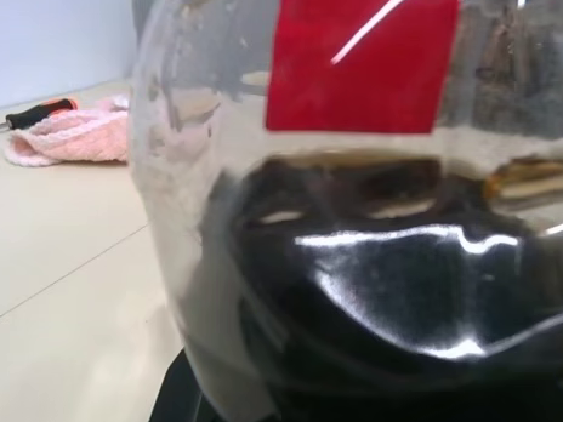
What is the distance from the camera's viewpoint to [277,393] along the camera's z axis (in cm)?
7.7

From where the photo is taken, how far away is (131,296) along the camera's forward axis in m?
0.30

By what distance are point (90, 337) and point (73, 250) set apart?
0.10 meters

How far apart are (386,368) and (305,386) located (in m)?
0.01

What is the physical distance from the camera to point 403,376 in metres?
0.08

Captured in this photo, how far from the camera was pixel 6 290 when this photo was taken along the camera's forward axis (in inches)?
11.90

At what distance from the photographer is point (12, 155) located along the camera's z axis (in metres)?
0.50

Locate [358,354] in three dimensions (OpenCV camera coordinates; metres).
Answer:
(0.014, 0.026, 0.083)

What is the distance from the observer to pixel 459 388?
0.07 m

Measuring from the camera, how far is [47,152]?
19.40 inches

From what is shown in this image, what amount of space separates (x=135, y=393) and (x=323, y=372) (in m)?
0.18

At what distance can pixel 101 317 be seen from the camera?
0.28 metres

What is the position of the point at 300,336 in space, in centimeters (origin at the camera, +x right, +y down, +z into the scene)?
(0.4, 2.3, 8.9)

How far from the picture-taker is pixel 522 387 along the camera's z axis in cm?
6.9

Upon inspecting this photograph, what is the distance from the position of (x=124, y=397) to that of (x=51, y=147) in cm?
34.2

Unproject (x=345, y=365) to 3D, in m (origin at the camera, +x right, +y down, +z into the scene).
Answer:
(0.011, 0.027, 0.081)
